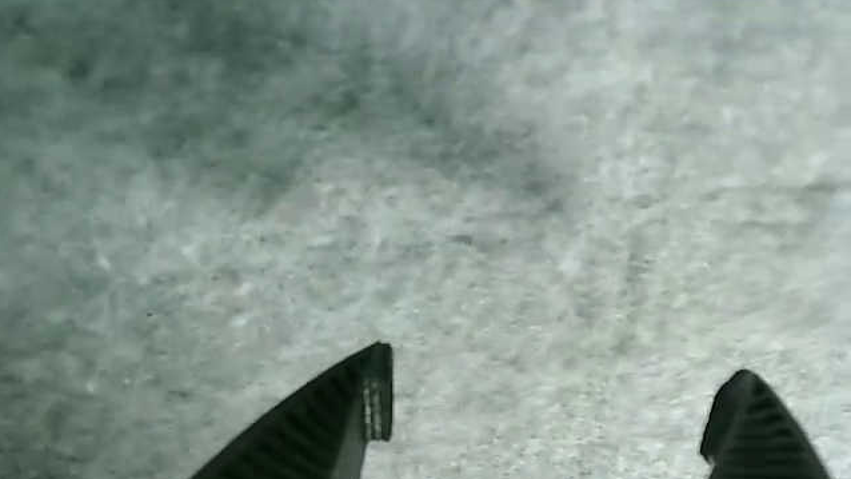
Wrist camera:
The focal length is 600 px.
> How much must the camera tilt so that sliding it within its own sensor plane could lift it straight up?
61 deg
